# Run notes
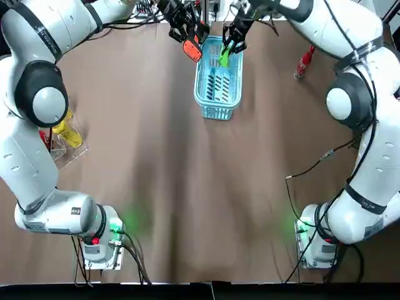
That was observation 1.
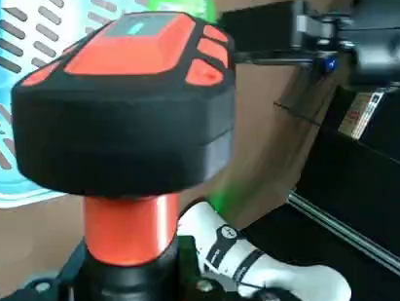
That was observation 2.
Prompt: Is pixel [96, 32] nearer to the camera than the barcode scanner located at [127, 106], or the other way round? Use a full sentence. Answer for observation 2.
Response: Of the barcode scanner located at [127, 106] and pixel [96, 32], nearest the camera position is the barcode scanner located at [127, 106].

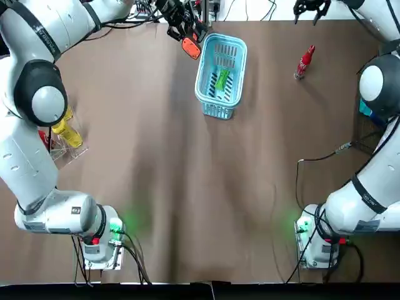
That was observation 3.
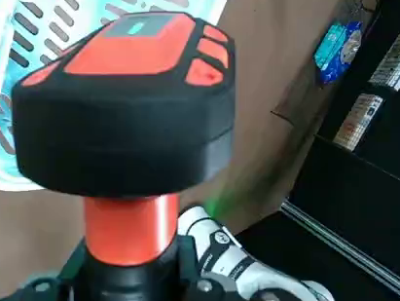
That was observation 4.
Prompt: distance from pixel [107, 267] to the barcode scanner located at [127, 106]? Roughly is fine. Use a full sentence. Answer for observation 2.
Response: distance from pixel [107, 267] to the barcode scanner located at [127, 106] is roughly 6 centimeters

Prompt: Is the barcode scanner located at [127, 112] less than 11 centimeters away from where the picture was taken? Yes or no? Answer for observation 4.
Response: Yes.

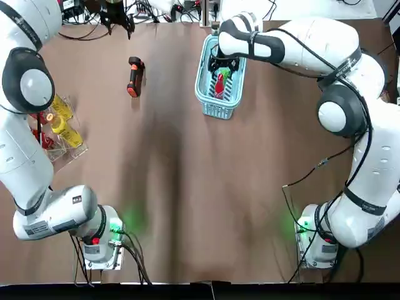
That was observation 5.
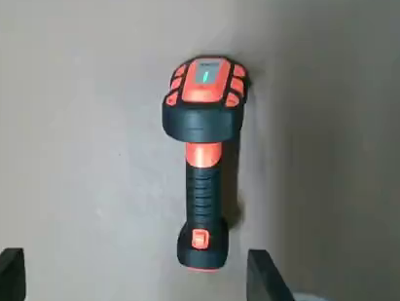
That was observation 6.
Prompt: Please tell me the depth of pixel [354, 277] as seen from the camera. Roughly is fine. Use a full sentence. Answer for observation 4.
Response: The range from the camera to pixel [354, 277] is 138 centimeters.

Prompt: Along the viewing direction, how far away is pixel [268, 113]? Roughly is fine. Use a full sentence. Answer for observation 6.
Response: Measured from the camera, pixel [268, 113] is 39 centimeters away.

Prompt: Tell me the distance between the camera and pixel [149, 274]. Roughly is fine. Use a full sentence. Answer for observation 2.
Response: Looking through the camera, pixel [149, 274] is about 11 centimeters away.

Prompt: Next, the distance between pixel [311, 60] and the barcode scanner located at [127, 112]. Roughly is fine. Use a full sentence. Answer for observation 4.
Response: As the crow flies, pixel [311, 60] to the barcode scanner located at [127, 112] is 106 centimeters.

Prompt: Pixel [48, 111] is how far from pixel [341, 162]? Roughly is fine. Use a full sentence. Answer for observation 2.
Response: The straight-line distance between pixel [341, 162] and pixel [48, 111] is 141 centimeters.

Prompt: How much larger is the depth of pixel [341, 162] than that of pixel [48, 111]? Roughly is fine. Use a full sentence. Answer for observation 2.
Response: Pixel [341, 162] is farther from the camera than pixel [48, 111] by 131 centimeters.

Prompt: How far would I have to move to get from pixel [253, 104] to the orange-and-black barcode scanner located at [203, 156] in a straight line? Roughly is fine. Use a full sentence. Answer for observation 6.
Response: The direct distance between pixel [253, 104] and the orange-and-black barcode scanner located at [203, 156] works out to 9 centimeters.

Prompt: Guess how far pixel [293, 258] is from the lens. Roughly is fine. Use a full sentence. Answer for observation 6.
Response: The picture puts pixel [293, 258] at a depth of 42 centimeters.

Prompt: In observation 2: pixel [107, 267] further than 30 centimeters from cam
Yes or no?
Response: No.

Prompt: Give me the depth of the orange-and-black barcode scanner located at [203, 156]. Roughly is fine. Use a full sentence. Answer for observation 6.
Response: Looking through the camera, the orange-and-black barcode scanner located at [203, 156] is about 33 centimeters away.

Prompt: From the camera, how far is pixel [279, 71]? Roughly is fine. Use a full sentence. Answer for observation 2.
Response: Seen from the camera, pixel [279, 71] lies at a depth of 97 centimeters.

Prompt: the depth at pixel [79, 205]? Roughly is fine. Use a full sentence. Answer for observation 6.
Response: Measured from the camera, pixel [79, 205] is 44 centimeters away.

